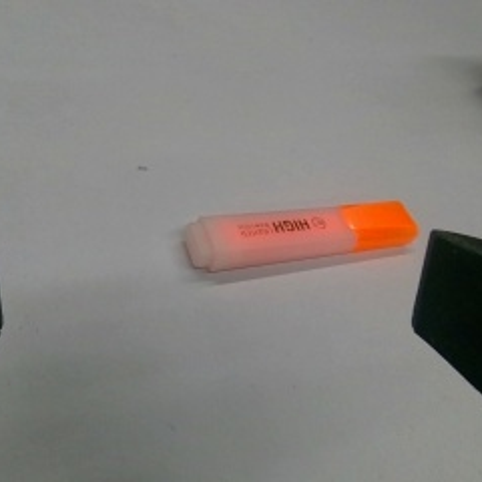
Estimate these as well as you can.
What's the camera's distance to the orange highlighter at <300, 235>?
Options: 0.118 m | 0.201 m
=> 0.201 m
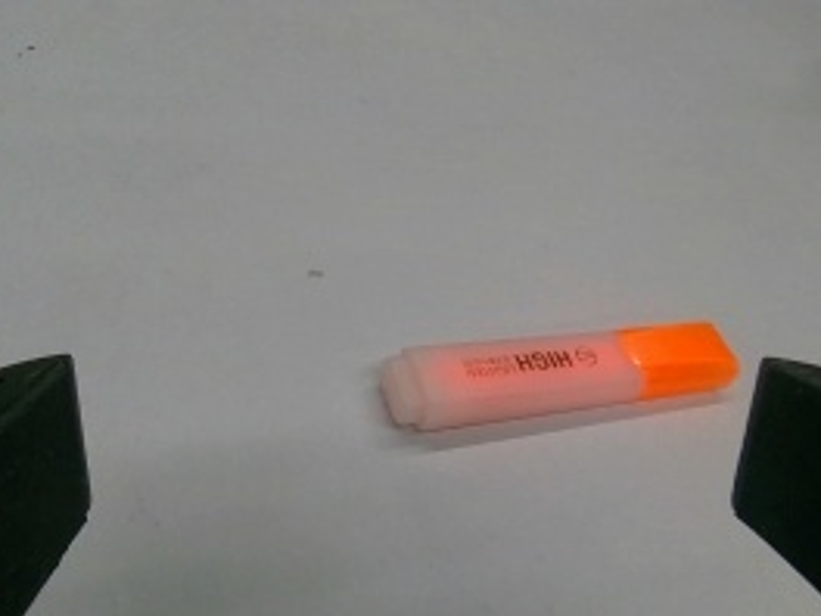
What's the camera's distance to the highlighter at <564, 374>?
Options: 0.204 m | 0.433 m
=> 0.204 m
